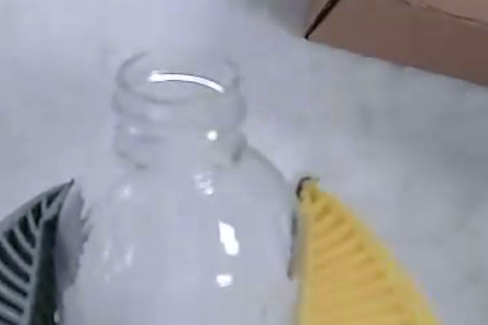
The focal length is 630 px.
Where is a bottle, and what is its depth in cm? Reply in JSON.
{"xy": [178, 283], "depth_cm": 10.8}
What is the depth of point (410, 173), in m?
0.195
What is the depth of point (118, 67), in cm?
20.4
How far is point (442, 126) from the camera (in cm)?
19.7
